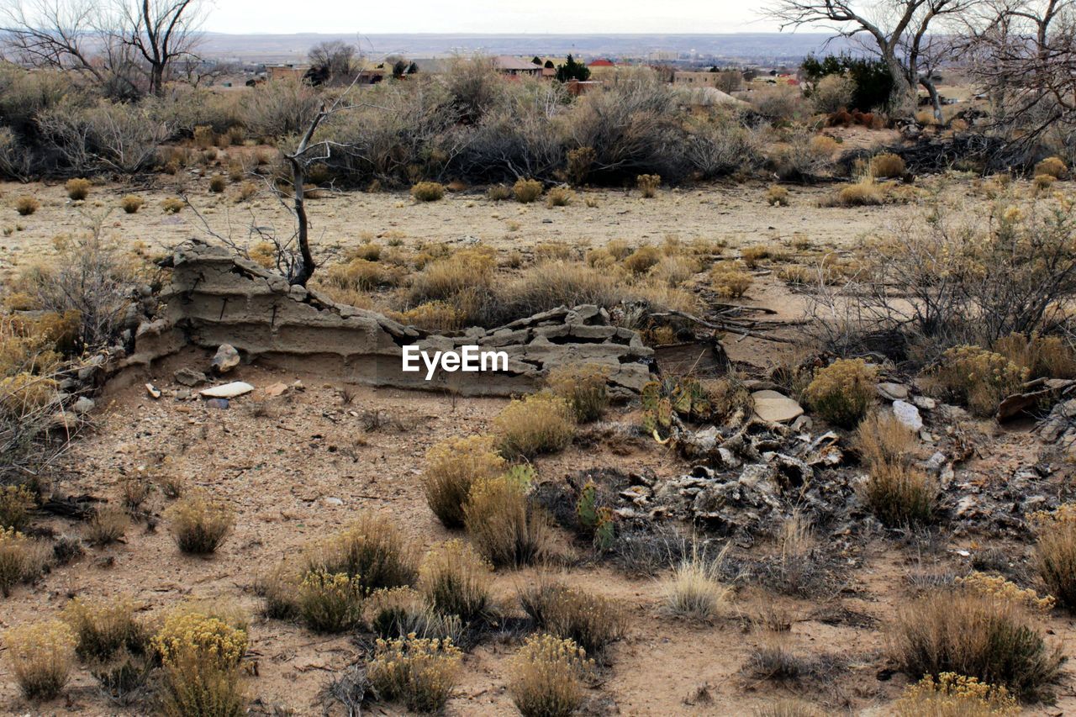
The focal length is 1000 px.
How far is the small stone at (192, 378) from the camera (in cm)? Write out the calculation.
Endpoints: (174, 372), (206, 382)
Real size ≈ 28.9 cm
Size in pixels = √((206 − 174)² + (382 − 372)²) = 34 px
Distance = focal length × real size ÷ size in pixels = 1000 × 28.9 ÷ 34 = 850.0 cm
